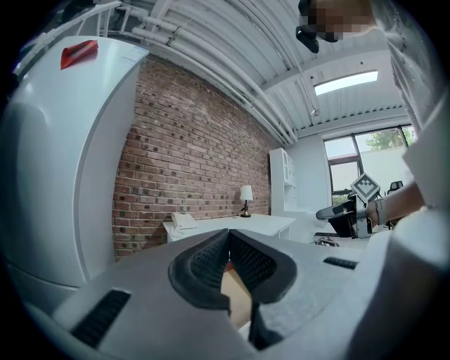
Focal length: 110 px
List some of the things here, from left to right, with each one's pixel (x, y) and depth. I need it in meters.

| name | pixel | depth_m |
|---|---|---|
| table lamp | [246, 193] | 1.241 |
| white cabinet | [287, 162] | 2.028 |

